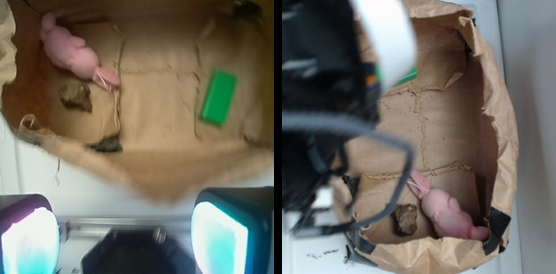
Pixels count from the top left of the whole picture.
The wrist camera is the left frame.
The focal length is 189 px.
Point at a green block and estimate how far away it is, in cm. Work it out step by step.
Pixel: (217, 98)
Edges: (205, 94), (231, 102)
Span in pixels = √((231 − 205)² + (102 − 94)²) = 27 px
Physical span ≈ 3.6 cm
Depth = focal length × physical span / span in pixels = 189 × 3.6 / 27 = 25.2 cm
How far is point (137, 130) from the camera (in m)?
0.256
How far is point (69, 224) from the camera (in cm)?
27.2
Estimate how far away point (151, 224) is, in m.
0.260
